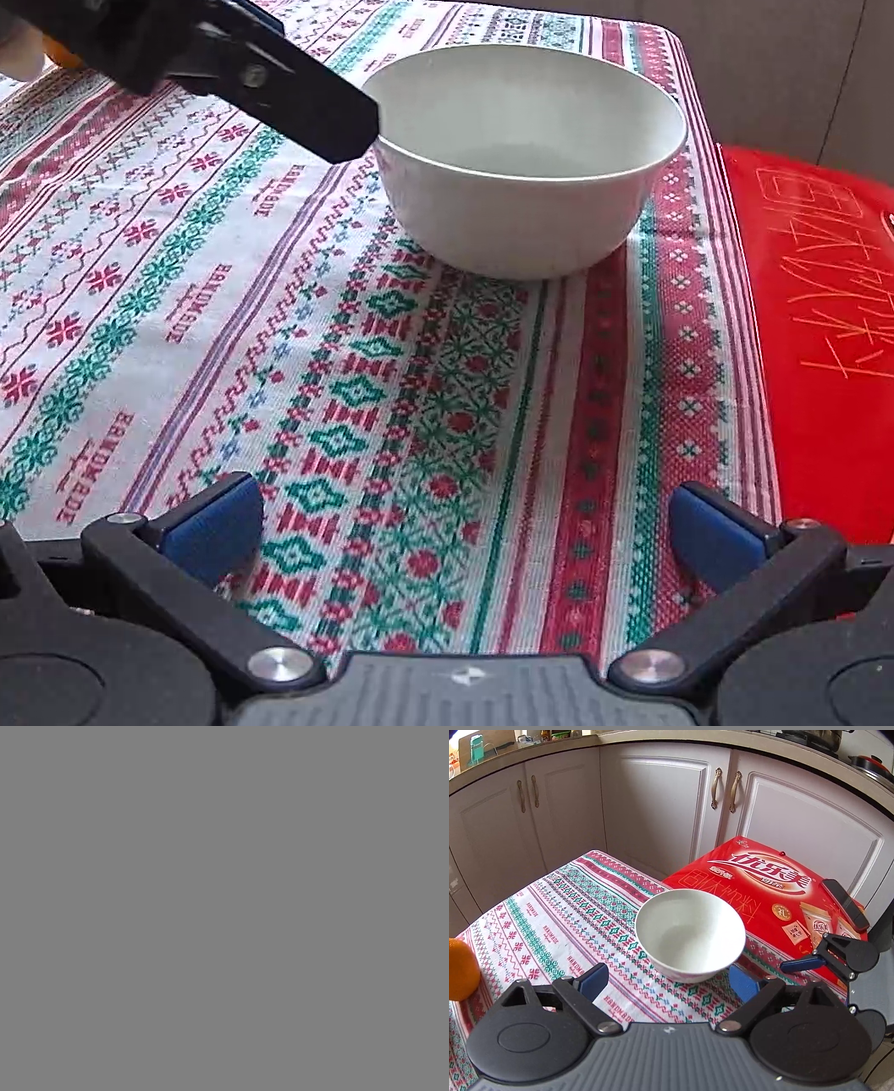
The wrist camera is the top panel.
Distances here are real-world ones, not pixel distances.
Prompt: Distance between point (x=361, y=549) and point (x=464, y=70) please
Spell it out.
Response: eighteen centimetres

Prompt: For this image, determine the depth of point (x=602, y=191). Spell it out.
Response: sixteen centimetres

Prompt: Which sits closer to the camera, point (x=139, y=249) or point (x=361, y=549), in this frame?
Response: point (x=361, y=549)

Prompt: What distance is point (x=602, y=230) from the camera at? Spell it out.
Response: eighteen centimetres

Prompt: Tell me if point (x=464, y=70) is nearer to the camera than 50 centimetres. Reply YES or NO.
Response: YES

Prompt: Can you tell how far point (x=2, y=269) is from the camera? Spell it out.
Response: twenty-three centimetres

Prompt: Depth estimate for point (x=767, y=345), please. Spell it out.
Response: twenty-one centimetres

